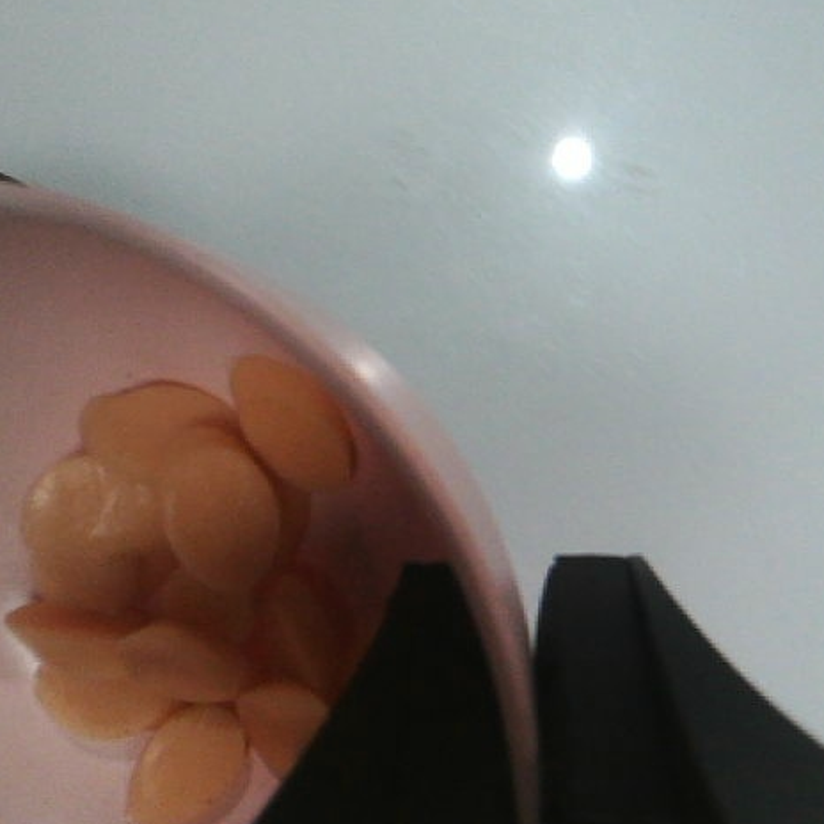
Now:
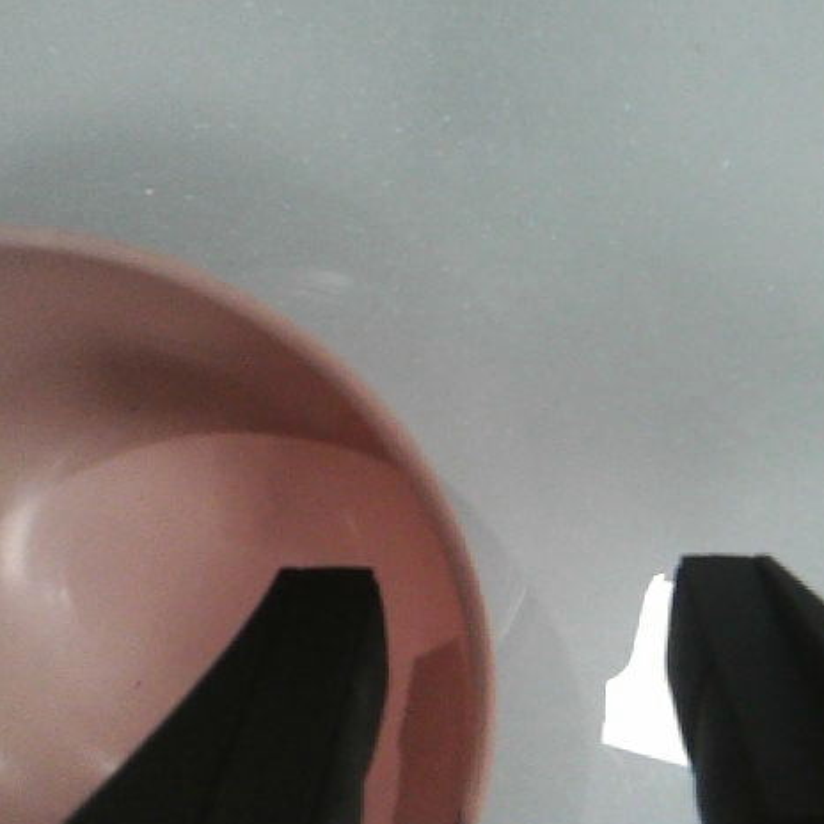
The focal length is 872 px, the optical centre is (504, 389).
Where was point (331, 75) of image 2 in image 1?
out of view
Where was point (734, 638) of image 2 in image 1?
on the gripper
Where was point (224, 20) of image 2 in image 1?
[813, 568]
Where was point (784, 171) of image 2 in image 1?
out of view
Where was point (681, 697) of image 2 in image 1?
on the gripper
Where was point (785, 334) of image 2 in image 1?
out of view
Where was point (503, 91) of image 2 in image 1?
out of view
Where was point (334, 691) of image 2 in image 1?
on the gripper
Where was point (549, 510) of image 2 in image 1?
out of view
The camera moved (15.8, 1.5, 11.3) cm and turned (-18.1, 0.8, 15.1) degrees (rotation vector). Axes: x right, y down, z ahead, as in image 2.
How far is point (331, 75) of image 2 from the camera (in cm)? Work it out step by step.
Match in image 1: out of view, so can't triangulate
Depth by eye ≈ 18.4 cm
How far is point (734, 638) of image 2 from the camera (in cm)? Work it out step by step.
Match in image 1: it moves with the camera, so can't triangulate
Depth by eye ≈ 9.6 cm
